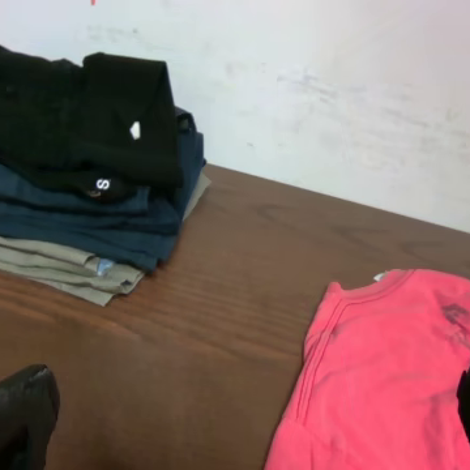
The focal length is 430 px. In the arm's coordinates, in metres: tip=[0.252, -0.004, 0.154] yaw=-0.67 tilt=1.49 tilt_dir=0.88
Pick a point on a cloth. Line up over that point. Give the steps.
Cloth: pixel (72, 123)
Going straight down, the gripper lands: below the picture
Error right in the picture ≈ -0.147 m
Error up in the picture ≈ 0.300 m
Picture right, in the arm's axes = (cos(yaw), sin(yaw)) = (cos(-0.67), sin(-0.67)) = (0.784, -0.621)
Picture up, in the arm's axes = (-sin(yaw), cos(yaw)) = (0.621, 0.784)
Move = error right × picture right + error up × picture up = -0.147 × (0.784, -0.621) + 0.300 × (0.621, 0.784) = (0.071, 0.326) m
New position = tip + move = (0.252, -0.004) + (0.071, 0.326) = (0.323, 0.322) m
Length of the move = √(0.071² + 0.326²) = 0.334 m
Lined up to begin with (within 0.02 m)? 0.334 ≥ 0.02, so no
